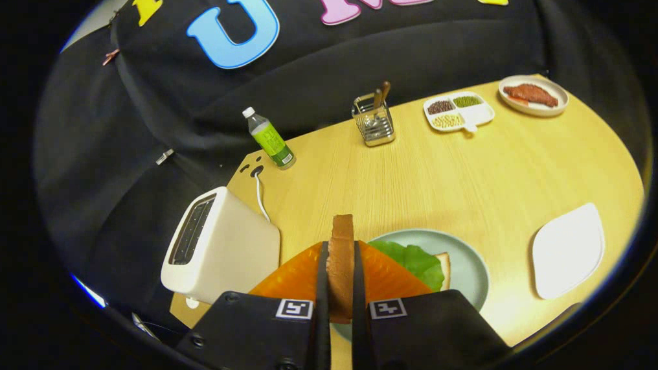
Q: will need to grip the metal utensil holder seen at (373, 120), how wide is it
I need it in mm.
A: That'd be about 80 mm.
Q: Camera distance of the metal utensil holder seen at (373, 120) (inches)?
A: Around 18.0 in.
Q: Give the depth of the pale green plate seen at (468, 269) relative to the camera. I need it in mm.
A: I'd estimate 190 mm.
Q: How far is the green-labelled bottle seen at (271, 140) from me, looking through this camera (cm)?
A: Depth: 52.3 cm.
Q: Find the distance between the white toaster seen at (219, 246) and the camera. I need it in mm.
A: Looks like 202 mm.
